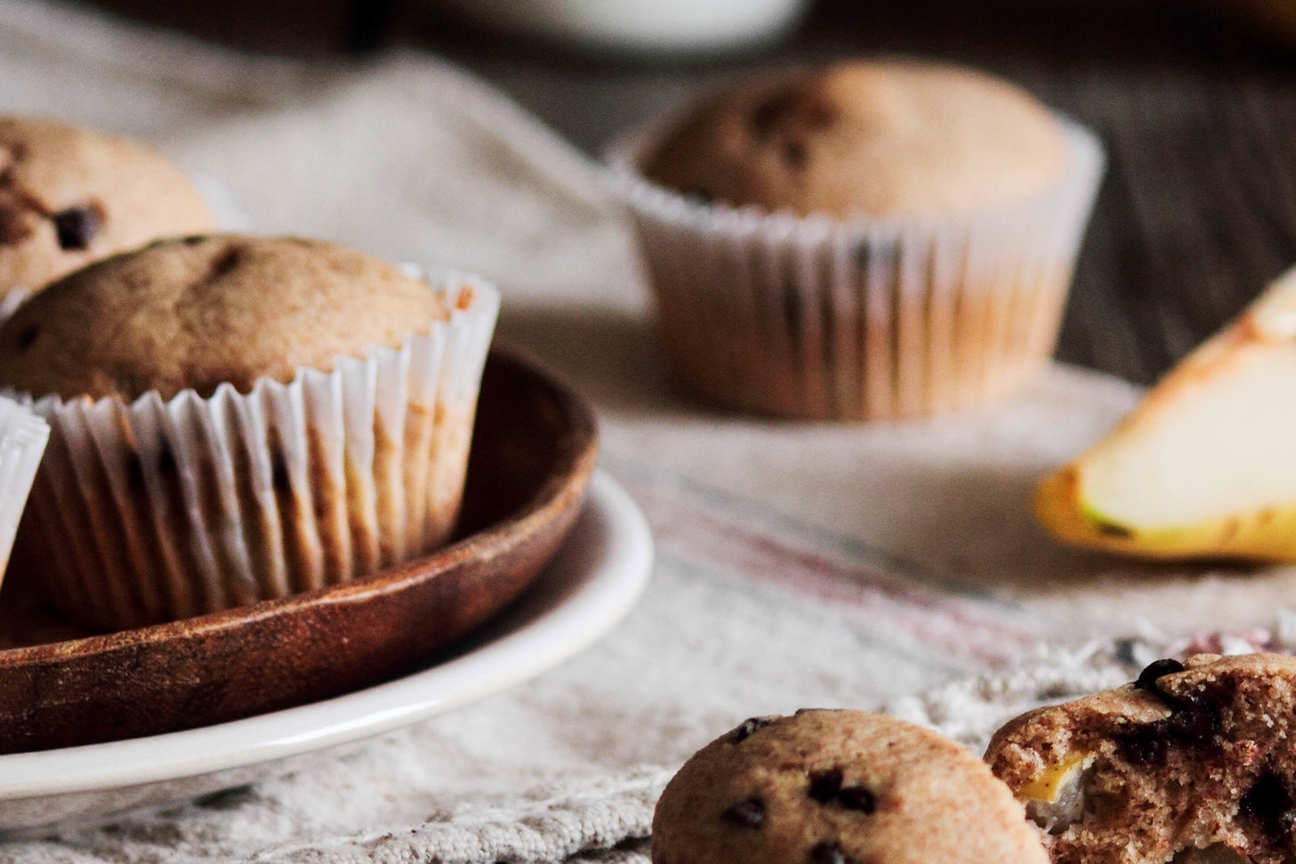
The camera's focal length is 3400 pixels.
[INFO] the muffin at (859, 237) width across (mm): 66
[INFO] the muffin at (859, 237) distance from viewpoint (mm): 498
